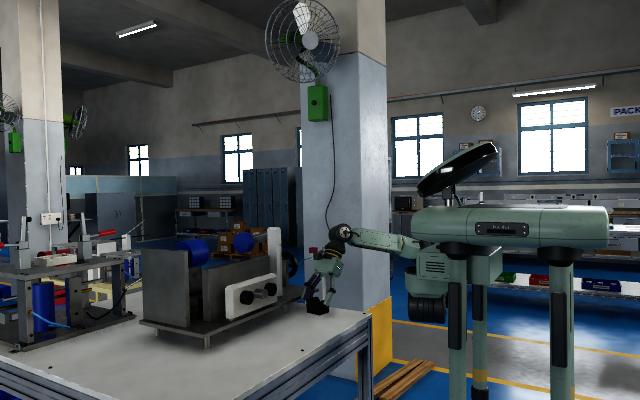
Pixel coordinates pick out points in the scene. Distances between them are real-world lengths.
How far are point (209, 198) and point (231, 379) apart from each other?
11268mm

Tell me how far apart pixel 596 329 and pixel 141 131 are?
41.188 ft

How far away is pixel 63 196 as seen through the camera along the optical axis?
18.708 ft

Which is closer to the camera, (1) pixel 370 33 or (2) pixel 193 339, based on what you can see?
(2) pixel 193 339

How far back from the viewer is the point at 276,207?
1003.7 centimetres

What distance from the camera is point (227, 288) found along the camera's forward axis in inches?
48.68

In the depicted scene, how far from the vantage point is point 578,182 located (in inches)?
292.32

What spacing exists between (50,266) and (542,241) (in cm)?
136.9

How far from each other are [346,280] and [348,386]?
0.711 metres

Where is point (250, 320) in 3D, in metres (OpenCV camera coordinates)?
(-0.223, 0.386, 1.415)

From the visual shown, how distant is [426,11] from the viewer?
28.081 ft

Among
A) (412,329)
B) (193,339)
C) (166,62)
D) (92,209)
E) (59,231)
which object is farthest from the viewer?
(166,62)

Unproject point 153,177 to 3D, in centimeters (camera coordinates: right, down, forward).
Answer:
(-448.2, -60.6, 1188.3)

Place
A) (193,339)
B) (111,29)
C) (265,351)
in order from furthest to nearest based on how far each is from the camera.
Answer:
(111,29) → (193,339) → (265,351)

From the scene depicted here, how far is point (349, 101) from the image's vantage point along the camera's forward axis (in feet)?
9.867

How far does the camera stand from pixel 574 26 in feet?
24.172

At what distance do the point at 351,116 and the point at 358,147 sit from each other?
8.61 inches

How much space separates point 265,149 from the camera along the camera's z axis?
10.841 metres

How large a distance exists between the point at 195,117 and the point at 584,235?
12.006 m

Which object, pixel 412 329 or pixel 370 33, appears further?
pixel 412 329

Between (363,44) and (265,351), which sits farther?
(363,44)

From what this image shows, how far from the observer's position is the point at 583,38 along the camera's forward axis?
7308mm

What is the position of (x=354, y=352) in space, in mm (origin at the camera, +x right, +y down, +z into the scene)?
(106, 468, 1353)
